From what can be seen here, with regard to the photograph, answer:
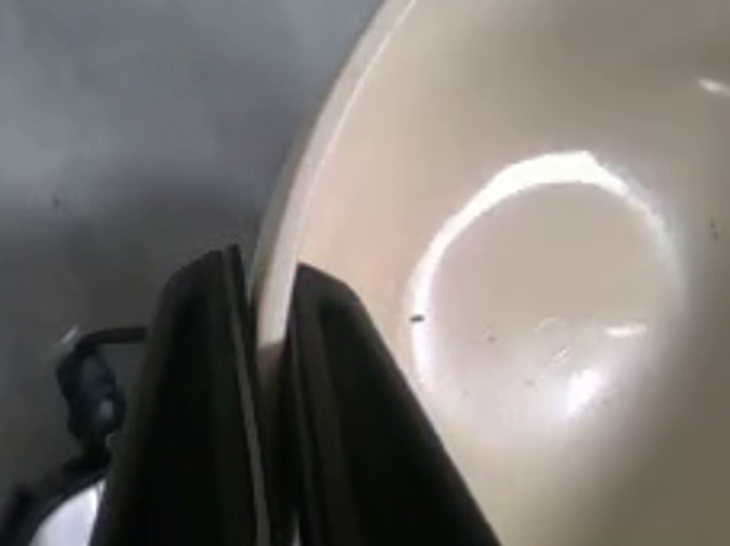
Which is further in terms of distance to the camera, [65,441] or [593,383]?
[65,441]

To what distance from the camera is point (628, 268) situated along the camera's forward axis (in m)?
0.173

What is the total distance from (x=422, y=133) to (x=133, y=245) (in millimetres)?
534

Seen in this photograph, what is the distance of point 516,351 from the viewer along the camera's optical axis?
0.168 metres

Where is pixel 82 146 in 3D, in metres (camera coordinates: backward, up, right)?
(-0.643, 0.080, -0.178)

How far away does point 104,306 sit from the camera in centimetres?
65.0

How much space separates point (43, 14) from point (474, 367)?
0.544 metres

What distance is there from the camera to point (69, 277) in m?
0.640

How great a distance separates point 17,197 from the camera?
0.628 m

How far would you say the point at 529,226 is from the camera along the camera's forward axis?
6.59 inches

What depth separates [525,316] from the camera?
0.552ft

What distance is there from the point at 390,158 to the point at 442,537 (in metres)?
0.071

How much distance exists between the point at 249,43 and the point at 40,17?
135 millimetres

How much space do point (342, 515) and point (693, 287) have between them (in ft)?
0.359

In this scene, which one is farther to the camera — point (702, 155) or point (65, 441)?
point (65, 441)

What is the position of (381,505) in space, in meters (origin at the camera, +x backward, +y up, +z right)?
(-0.081, -0.018, 0.001)

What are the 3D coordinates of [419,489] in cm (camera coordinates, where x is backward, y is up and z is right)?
(-8.3, -1.7, 0.4)

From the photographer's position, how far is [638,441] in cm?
17.3

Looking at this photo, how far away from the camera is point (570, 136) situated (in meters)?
0.166
